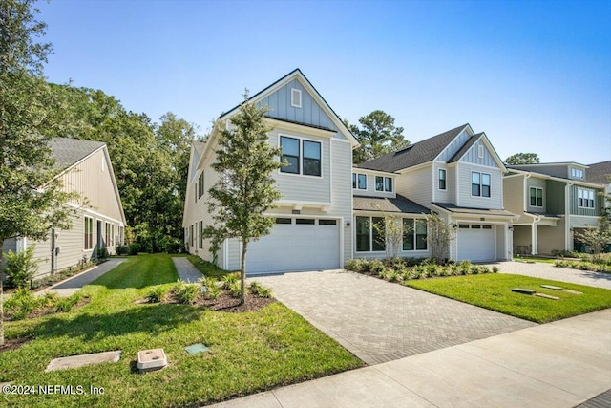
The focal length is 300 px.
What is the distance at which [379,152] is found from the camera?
132ft

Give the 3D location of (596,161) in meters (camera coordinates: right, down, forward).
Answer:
(33.78, -4.88, 34.88)

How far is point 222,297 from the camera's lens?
8047 millimetres

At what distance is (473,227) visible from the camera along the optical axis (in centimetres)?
1964

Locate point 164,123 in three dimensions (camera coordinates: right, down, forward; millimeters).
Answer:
(-18814, -10714, 40094)

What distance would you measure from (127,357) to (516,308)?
9039 millimetres

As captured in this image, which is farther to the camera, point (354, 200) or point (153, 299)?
point (354, 200)

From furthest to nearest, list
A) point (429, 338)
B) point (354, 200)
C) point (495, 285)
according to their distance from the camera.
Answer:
point (354, 200) > point (495, 285) > point (429, 338)

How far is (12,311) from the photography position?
21.1 ft

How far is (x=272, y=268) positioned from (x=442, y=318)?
747cm

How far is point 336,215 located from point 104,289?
946 centimetres

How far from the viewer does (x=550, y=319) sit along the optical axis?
723 cm

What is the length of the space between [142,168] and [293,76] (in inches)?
977

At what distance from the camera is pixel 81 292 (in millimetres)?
7746

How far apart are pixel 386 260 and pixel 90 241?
16.2 m

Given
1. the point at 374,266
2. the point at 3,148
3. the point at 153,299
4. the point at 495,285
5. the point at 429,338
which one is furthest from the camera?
the point at 374,266

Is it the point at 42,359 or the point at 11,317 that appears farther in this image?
the point at 11,317

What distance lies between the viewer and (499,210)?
20.8 meters

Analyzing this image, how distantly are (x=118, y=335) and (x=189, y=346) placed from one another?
1394 millimetres

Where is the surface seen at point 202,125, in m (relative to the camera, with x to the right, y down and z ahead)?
(-13.98, -10.66, 40.88)

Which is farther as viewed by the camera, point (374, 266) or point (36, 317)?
point (374, 266)

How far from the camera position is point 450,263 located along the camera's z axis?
16.7m

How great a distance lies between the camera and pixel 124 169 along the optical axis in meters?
30.3
